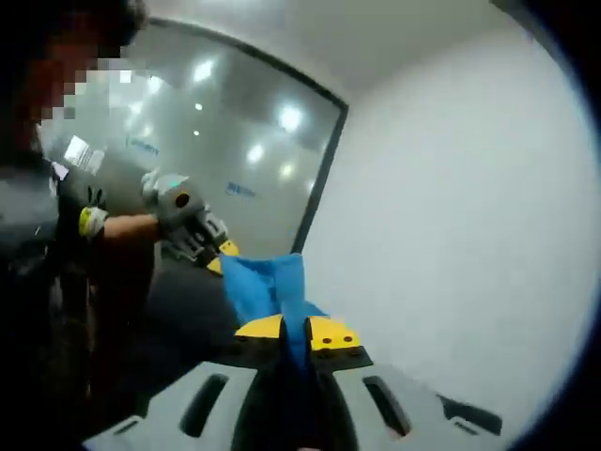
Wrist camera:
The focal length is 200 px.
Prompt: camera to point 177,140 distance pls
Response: 853 millimetres, roughly.

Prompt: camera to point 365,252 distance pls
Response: 782 millimetres, roughly.

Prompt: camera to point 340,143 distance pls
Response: 1286 millimetres, roughly.

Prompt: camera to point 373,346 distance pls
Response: 568 millimetres, roughly.

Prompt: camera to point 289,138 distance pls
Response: 1177 millimetres, roughly.

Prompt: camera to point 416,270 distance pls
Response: 560 millimetres, roughly.

